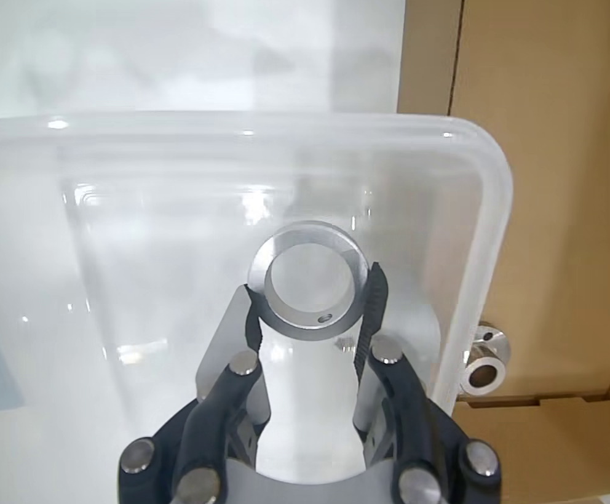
Comparing the small metal collar located at (486, 368) and the point at (207, 89), the smaller distance from the camera belongs to the point at (207, 89).
From the viewpoint of this photo, the point at (537, 495) is one hundred fifty-five millimetres away.
The point at (419, 460) has a depth from the camera of fifty-eight millimetres.
The direct distance between the point at (537, 495) and the small metal collar located at (486, 368) works out to eighty-one millimetres.
Given the point at (217, 62) and the point at (488, 348), the farther one from the lens is the point at (488, 348).
The camera's distance to the point at (149, 449) comes out to sixty-nine millimetres.
The z-distance from the camera to the point at (173, 420) is seventy-eight millimetres.
